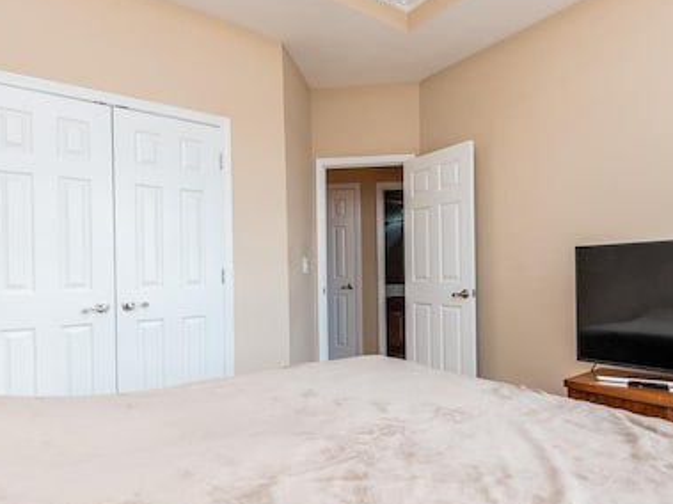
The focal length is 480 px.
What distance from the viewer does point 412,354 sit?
12.8ft

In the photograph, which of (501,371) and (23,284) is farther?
(501,371)

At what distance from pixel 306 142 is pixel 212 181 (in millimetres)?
1148

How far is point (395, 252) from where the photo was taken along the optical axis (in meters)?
6.15

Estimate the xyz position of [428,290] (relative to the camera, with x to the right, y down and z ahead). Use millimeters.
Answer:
(745, 310, 3741)

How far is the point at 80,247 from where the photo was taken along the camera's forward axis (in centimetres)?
268

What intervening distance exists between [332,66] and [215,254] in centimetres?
178

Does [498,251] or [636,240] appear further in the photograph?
[498,251]

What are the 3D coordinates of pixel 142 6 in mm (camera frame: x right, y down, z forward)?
(-1076, -1381, 2947)

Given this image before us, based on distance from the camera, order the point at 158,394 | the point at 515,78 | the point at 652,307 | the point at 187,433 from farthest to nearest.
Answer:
1. the point at 515,78
2. the point at 652,307
3. the point at 158,394
4. the point at 187,433

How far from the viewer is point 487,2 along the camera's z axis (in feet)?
9.57

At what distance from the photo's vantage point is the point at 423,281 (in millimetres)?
3796

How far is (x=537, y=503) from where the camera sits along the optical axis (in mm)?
692

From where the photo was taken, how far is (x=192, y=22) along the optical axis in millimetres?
3109

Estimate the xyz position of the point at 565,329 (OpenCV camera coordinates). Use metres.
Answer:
(1.44, 0.49, 2.88)

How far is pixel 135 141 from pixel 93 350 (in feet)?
3.89

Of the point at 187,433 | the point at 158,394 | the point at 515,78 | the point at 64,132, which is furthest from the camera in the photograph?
the point at 515,78

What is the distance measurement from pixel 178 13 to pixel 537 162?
7.86ft

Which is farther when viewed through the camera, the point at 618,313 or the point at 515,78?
the point at 515,78

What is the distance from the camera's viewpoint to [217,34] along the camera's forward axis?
320 cm

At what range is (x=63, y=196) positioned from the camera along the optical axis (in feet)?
8.72

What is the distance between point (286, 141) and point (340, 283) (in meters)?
2.63

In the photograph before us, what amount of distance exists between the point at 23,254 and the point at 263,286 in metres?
1.31
